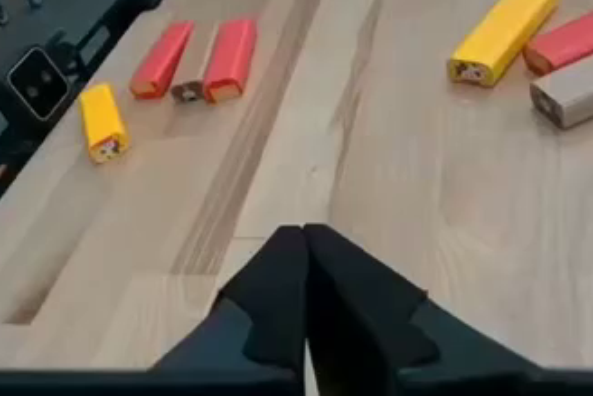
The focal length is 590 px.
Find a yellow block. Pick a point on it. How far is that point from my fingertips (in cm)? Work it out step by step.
Where the fingertips would meet: pixel (307, 245), depth ≈ 10.9 cm
Yellow block: pixel (490, 46), depth ≈ 28.7 cm
Ahead = object depth - fingertip depth = 28.7 - 10.9 = 17.8 cm
Right of the fingertips ≈ 10.8 cm
Down from the fingertips ≈ -6.8 cm
Total distance = √(ahead² + right² + down²) = √(17.8² + 10.8² + (-6.8)²) = 21.9 cm
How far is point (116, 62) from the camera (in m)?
0.47
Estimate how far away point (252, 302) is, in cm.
7.2
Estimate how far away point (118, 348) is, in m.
0.25
